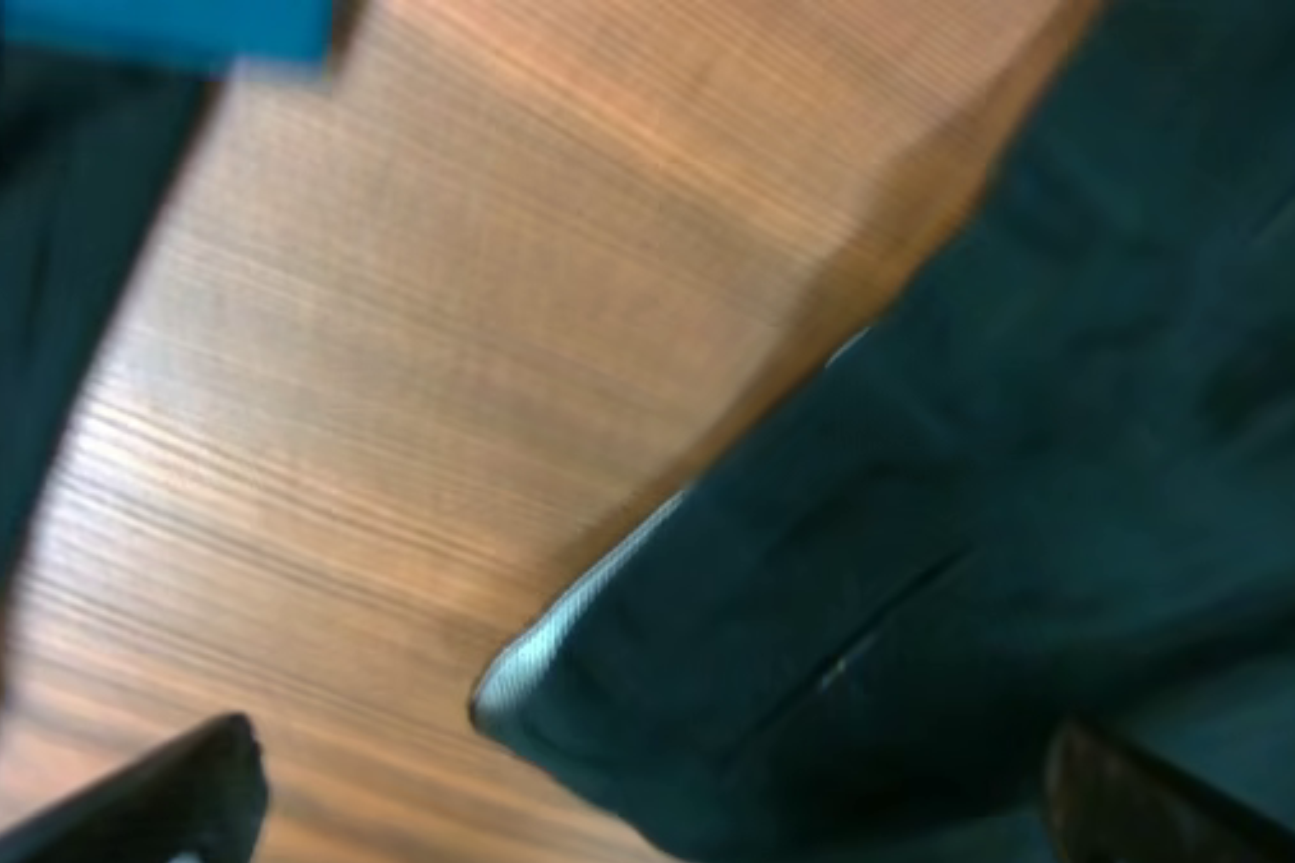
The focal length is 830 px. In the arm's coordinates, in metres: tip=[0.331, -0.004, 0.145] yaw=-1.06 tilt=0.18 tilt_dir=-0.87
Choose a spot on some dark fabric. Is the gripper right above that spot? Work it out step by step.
Dark fabric: pixel (77, 123)
Going straight down, the gripper lands at: (563, 355)
Error right in the image ≈ -0.107 m
Error up in the image ≈ 0.062 m
Image right, in the arm's axes = (cos(yaw), sin(yaw)) = (cos(-1.06), sin(-1.06)) = (0.489, -0.872)
Image up, in the arm's axes = (-sin(yaw), cos(yaw)) = (0.872, 0.489)
Move = error right × image right + error up × image up = -0.107 × (0.489, -0.872) + 0.062 × (0.872, 0.489) = (0.002, 0.124) m
New position = tip + move = (0.331, -0.004) + (0.002, 0.124) = (0.333, 0.120) m
Distance to move = √(0.002² + 0.124²) = 0.124 m
Lined up (within 0.02 m)? 0.124 ≥ 0.02, so no
